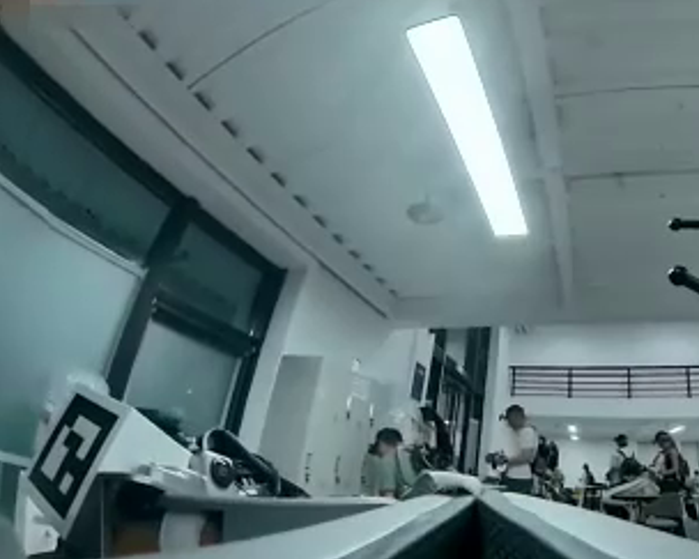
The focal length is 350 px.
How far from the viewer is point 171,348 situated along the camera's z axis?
7.872ft

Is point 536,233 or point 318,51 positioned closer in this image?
point 318,51

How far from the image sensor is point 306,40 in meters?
1.602

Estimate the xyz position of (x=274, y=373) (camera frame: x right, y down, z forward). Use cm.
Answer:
(-56.7, 67.6, 259.8)

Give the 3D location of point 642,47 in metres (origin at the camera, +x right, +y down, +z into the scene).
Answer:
(1.111, -1.052, 0.981)

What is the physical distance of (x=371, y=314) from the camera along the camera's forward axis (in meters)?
3.513

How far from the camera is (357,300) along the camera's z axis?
3.383 meters

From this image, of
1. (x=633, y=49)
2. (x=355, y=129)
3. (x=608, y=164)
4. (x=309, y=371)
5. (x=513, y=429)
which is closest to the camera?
(x=633, y=49)

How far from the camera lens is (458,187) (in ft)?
6.962

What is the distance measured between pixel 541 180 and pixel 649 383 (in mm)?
2939

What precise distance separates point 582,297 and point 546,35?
2.268 m

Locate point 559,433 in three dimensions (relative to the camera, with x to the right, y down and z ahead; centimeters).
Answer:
(229.9, 176.9, 317.4)

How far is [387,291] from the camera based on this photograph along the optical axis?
11.900 feet

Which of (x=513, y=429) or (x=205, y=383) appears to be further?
(x=513, y=429)

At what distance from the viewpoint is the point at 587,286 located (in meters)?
2.527

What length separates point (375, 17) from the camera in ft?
4.595

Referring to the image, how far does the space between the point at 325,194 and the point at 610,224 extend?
2022 mm

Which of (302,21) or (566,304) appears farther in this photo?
(566,304)

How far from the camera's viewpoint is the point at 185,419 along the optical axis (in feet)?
7.779

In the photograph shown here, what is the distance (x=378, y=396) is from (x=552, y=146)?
223.0cm

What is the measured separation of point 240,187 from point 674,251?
10.283ft

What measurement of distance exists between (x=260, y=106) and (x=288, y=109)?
178 mm

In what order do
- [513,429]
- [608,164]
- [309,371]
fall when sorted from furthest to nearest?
1. [513,429]
2. [309,371]
3. [608,164]
